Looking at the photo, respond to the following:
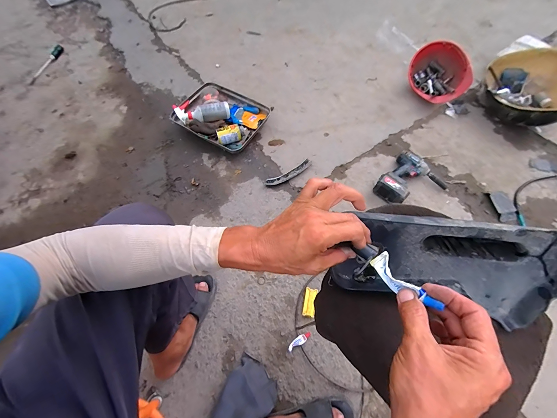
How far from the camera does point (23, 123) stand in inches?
41.45

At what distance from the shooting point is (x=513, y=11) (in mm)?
1472

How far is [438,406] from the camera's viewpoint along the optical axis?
198 millimetres

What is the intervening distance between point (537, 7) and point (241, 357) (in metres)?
2.40

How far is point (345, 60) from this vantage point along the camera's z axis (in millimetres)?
1359

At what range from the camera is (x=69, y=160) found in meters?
1.00

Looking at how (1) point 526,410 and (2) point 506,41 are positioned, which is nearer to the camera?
(1) point 526,410

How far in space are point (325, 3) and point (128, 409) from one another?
1.91 meters

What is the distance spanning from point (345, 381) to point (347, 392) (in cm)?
2.3

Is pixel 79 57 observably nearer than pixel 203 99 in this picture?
No

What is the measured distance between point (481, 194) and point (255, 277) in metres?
0.92

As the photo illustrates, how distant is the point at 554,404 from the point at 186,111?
151.0 cm

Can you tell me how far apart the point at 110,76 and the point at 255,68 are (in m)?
0.72

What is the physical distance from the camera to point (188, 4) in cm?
146.2

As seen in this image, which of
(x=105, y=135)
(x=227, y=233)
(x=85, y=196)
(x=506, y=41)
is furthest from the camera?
(x=506, y=41)

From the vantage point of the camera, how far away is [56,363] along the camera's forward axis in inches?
13.81

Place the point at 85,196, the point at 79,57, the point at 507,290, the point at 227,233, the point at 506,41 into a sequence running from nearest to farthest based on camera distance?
1. the point at 227,233
2. the point at 507,290
3. the point at 85,196
4. the point at 79,57
5. the point at 506,41

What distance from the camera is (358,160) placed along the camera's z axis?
1.05 m

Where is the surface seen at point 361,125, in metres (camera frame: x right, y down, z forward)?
(0.371, -0.373, 1.127)

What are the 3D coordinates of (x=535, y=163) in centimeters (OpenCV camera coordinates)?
(104.5, -18.3, 102.0)

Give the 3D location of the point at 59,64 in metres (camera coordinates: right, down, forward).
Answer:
(-1.066, -0.703, 1.225)

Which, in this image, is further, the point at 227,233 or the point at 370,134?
the point at 370,134

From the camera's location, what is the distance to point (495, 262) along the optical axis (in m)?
0.36
